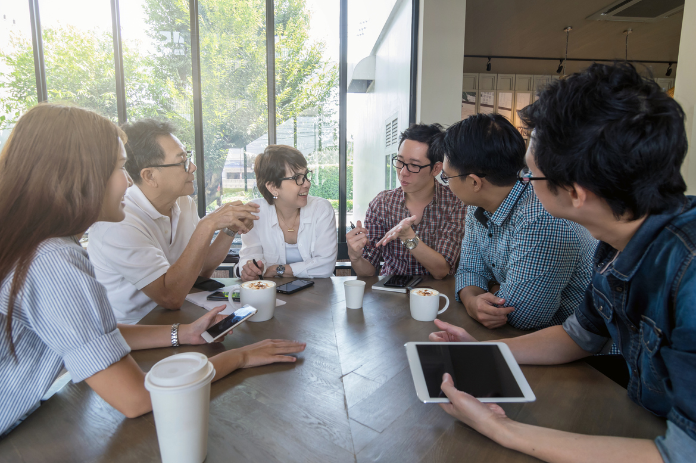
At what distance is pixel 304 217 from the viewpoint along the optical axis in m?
2.49

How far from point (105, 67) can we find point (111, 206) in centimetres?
391

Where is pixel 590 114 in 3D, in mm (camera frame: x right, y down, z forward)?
(479, -231, 782)

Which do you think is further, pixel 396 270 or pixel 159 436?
pixel 396 270

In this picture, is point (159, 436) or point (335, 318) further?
point (335, 318)

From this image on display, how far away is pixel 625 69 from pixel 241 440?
1067mm

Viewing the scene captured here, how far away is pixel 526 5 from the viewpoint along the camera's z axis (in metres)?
4.35

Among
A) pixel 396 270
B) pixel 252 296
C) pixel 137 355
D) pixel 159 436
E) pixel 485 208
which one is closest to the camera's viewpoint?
pixel 159 436

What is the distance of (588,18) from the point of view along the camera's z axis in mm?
4854

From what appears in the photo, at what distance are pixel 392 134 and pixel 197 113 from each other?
7.20 ft

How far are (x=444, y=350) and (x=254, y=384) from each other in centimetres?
48

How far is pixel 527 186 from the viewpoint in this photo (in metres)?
1.51

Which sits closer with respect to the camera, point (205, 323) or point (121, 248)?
point (205, 323)

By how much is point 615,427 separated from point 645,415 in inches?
4.1

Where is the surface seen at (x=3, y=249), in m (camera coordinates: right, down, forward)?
(-0.66, 0.03, 0.74)

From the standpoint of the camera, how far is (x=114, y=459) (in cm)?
71

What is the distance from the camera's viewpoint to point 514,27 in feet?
16.7

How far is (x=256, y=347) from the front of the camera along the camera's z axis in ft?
3.63

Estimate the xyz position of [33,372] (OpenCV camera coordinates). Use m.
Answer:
(-0.66, 0.29, 0.81)

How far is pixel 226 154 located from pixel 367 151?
1.65 meters

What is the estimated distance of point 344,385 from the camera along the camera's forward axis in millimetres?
982

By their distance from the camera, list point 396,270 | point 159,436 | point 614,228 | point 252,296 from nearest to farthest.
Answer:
1. point 159,436
2. point 614,228
3. point 252,296
4. point 396,270

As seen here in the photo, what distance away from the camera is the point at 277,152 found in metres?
2.47
